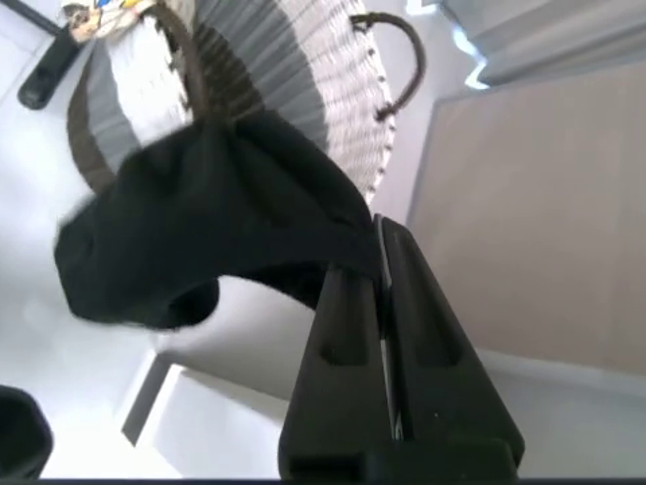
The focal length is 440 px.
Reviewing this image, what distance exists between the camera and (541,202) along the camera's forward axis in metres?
1.046

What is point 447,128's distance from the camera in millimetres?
1349

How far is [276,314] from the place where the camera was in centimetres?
101.6

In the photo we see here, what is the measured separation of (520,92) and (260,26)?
85.7 centimetres

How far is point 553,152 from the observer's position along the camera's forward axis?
3.545ft

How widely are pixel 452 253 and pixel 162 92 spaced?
0.895 metres

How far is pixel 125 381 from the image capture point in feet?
2.697

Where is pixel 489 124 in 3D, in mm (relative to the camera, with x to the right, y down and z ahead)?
(487, -344, 1257)

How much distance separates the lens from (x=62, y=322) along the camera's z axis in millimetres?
764

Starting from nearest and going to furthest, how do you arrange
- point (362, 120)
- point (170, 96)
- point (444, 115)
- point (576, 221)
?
point (170, 96) < point (362, 120) < point (576, 221) < point (444, 115)

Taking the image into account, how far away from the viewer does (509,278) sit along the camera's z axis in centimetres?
102.0

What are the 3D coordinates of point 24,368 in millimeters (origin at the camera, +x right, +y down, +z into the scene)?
(-497, 210, 731)

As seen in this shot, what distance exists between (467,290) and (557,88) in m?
0.614

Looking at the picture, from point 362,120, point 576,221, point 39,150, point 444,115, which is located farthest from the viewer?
point 444,115

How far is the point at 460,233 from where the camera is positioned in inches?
45.74

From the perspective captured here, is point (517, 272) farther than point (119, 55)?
Yes

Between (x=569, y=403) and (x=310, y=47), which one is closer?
(x=310, y=47)

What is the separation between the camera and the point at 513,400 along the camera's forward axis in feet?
3.052

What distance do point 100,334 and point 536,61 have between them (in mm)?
1549

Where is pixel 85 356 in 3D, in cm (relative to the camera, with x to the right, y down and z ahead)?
(-42.5, 20.4, 78.4)

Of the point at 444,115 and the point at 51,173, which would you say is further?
the point at 444,115

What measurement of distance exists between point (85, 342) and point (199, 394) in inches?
10.22

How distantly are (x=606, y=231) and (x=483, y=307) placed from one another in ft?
1.027
